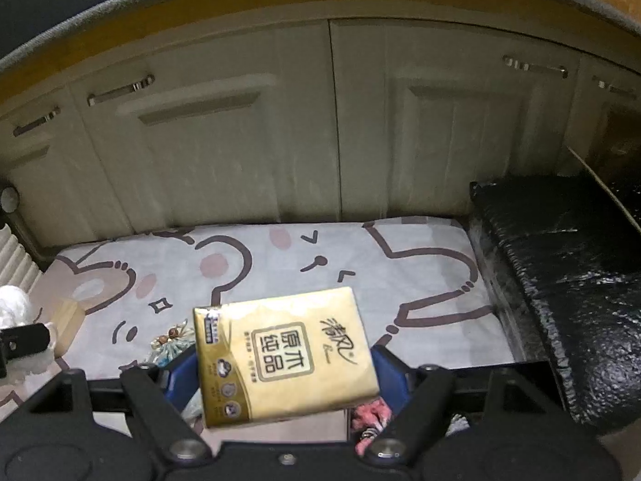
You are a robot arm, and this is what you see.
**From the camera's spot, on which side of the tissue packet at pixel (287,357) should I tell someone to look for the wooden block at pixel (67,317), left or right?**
left

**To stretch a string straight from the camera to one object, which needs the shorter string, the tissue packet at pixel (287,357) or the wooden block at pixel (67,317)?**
the tissue packet

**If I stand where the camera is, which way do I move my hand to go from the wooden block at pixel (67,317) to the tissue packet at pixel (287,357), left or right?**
right

